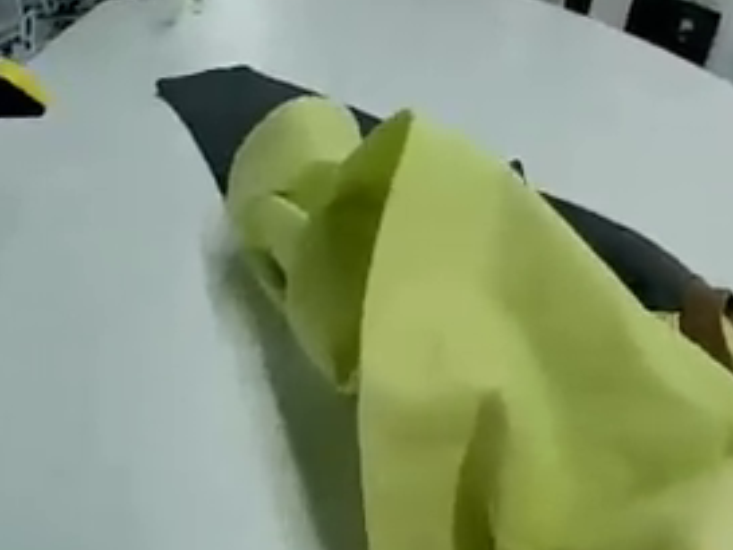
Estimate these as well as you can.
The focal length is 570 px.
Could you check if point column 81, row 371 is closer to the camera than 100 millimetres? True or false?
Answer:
False.
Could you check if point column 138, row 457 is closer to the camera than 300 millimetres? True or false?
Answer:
True.
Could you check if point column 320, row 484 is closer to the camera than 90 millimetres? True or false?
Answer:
False.
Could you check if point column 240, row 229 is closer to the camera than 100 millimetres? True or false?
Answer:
False.
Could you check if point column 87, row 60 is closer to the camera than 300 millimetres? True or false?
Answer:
False.
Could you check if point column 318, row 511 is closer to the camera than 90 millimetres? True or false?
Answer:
False.
